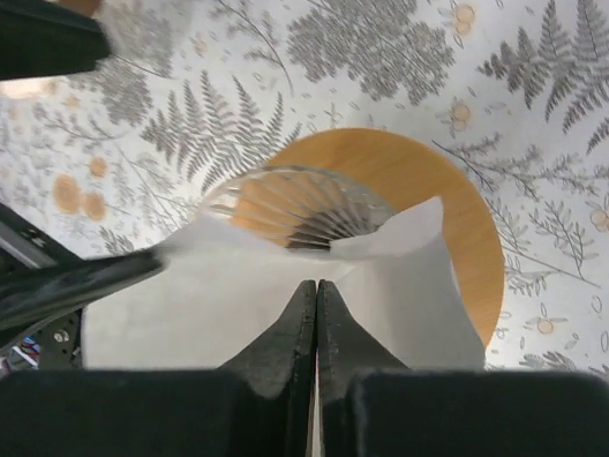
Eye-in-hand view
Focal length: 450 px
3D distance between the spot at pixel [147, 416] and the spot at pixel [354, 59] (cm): 31.5
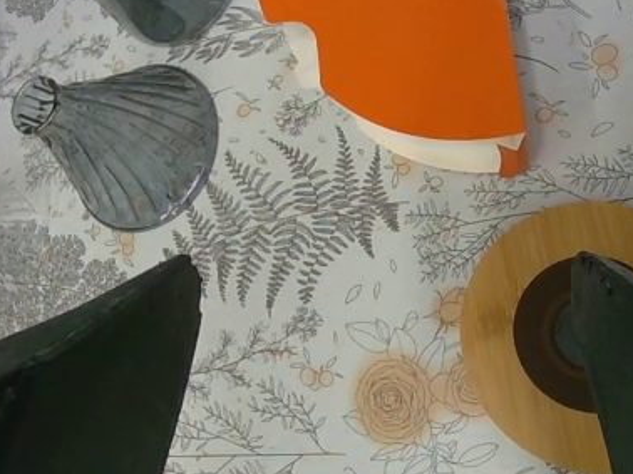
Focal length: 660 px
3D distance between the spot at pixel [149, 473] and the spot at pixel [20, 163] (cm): 39.8
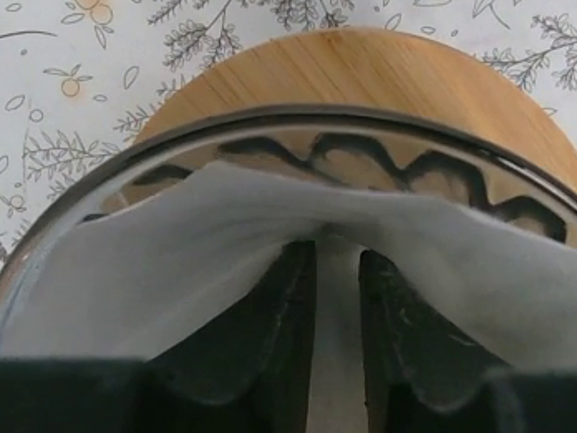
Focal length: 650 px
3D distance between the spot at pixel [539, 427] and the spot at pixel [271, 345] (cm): 5.8
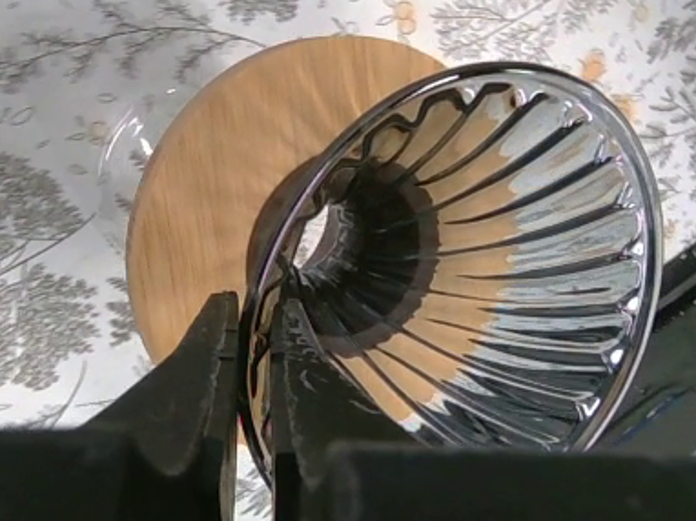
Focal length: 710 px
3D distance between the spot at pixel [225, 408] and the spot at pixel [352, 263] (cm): 12.1
